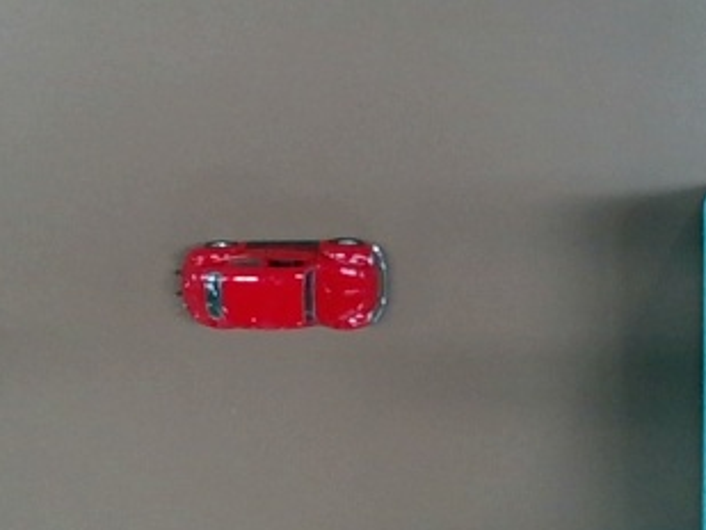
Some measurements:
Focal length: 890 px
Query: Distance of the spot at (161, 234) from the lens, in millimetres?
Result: Roughly 480mm
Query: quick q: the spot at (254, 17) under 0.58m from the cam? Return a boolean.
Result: True
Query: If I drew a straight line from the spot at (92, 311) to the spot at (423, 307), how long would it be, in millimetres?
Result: Roughly 186mm
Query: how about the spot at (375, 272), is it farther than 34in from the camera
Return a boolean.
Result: False
